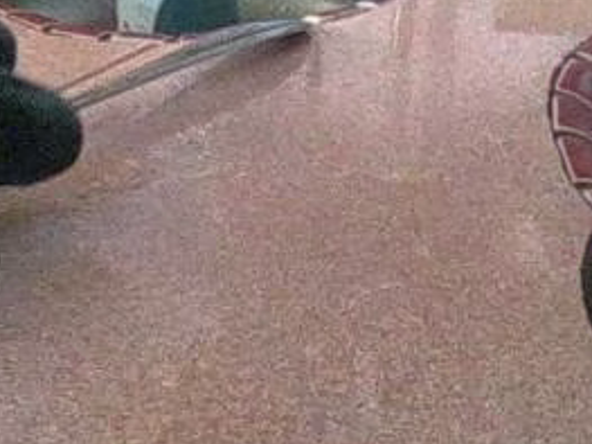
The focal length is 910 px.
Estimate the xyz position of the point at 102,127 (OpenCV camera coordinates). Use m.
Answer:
(-0.050, -0.025, 0.233)

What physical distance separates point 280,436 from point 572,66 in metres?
0.15

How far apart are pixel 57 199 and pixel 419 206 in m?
0.08

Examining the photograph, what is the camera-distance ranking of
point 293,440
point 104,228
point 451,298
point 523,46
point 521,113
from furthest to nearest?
point 523,46
point 521,113
point 104,228
point 451,298
point 293,440

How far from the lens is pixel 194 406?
154mm

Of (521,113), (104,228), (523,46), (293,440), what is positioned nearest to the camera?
(293,440)

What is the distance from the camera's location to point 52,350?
16.6 centimetres

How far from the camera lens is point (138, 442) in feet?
0.49

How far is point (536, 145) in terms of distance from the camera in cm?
21.5

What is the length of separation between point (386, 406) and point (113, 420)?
0.149ft

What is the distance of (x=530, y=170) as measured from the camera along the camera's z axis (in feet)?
0.68

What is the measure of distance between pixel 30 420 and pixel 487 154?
118 mm

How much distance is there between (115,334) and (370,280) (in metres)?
0.05

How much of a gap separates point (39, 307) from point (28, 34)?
0.13 m

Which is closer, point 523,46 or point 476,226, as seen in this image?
point 476,226

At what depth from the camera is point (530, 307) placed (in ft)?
0.56

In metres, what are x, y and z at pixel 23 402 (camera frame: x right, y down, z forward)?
(-0.047, 0.031, 0.157)

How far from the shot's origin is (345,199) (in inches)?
7.91

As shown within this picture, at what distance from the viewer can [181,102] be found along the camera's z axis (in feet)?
0.79

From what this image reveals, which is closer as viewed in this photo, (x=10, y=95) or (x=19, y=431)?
(x=19, y=431)

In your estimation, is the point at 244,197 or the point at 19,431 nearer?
the point at 19,431

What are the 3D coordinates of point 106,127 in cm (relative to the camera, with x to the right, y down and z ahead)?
(-4.9, -2.5, 23.3)

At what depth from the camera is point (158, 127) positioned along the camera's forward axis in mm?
231
